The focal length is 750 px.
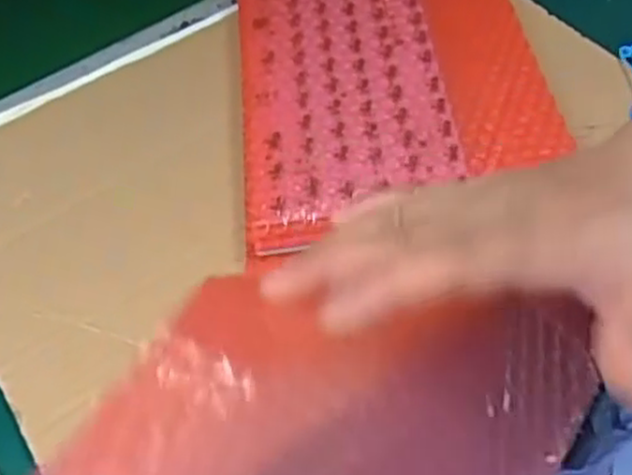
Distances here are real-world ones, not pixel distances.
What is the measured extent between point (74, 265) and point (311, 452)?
9.36 inches

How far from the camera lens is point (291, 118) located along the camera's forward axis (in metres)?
0.441

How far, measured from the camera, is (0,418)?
1.261 ft

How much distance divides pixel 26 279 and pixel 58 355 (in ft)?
0.175

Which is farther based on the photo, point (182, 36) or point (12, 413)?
point (182, 36)

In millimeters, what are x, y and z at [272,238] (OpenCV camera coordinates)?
(-22, 0, 406)

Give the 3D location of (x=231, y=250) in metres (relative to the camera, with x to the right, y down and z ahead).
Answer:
(-0.046, 0.006, 0.425)

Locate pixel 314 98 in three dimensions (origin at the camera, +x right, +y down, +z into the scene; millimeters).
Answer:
(-1, -84, 448)

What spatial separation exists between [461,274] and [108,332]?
230 millimetres

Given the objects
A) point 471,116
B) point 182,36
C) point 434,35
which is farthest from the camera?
point 182,36

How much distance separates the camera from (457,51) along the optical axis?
46.0 cm

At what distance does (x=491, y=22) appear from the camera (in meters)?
0.476

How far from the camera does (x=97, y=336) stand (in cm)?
40.3

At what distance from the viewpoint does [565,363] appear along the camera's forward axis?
1.089 ft

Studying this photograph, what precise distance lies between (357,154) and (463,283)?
196mm

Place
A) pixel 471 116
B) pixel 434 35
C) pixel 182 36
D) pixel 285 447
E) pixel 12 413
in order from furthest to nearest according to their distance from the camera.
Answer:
pixel 182 36 → pixel 434 35 → pixel 471 116 → pixel 12 413 → pixel 285 447

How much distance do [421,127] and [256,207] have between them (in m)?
0.106

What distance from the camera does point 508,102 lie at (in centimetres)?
43.5

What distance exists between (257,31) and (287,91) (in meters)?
0.068

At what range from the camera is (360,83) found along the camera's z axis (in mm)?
451

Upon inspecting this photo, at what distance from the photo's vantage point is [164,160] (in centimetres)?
47.4

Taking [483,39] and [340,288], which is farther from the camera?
[483,39]
